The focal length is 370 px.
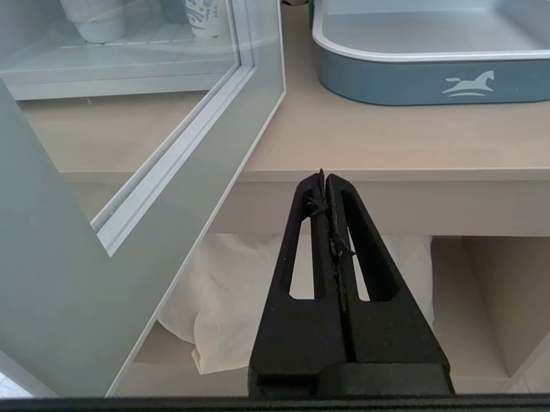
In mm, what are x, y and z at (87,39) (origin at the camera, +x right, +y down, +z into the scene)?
(-245, -218, 494)

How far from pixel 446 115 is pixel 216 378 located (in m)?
0.643

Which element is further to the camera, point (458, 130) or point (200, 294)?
point (200, 294)

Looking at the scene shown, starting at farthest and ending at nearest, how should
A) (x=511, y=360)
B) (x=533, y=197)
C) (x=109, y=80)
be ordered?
(x=511, y=360)
(x=109, y=80)
(x=533, y=197)

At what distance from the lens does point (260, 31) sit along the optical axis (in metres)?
0.372

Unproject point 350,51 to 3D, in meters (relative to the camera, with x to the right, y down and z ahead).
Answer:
(0.087, -0.179, 0.423)

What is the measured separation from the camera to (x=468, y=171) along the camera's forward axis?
0.345 m

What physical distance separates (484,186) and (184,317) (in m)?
0.595

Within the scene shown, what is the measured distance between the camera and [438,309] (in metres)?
0.766

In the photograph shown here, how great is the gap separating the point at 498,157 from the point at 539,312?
0.374 m

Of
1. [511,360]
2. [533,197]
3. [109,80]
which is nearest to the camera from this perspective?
[533,197]

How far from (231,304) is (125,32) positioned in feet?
1.552

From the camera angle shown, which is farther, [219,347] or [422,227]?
[219,347]

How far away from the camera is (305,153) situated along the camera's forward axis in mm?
384

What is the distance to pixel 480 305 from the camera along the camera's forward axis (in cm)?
76.0

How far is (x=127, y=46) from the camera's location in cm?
48.3

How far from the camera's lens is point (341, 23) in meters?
0.644

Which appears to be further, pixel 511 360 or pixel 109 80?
pixel 511 360

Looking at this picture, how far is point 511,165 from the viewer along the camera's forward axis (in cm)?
34.1

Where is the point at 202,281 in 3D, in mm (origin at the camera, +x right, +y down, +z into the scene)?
(-131, 137, 673)

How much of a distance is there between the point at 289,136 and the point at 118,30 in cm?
28.4

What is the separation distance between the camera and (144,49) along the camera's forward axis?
18.52 inches

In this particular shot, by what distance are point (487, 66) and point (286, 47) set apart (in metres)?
0.309
